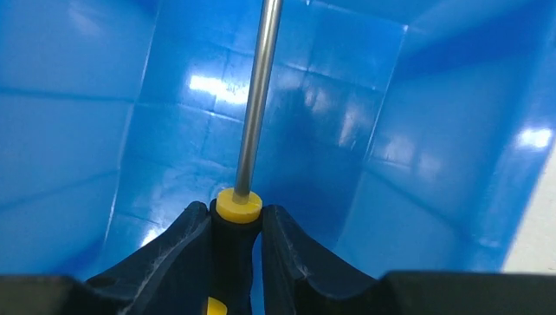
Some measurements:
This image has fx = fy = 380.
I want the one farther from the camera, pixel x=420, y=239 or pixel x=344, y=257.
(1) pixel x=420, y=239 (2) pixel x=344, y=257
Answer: 2
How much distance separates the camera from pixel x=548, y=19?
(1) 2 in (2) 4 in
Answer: 2
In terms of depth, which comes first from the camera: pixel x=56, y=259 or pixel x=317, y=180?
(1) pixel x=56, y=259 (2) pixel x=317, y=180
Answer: 1
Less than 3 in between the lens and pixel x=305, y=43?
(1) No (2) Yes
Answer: 1
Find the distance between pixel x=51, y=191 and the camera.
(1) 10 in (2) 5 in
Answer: 2
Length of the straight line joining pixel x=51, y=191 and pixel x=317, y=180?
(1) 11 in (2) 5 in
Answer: 2
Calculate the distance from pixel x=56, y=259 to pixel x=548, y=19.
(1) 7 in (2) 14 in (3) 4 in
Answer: 1
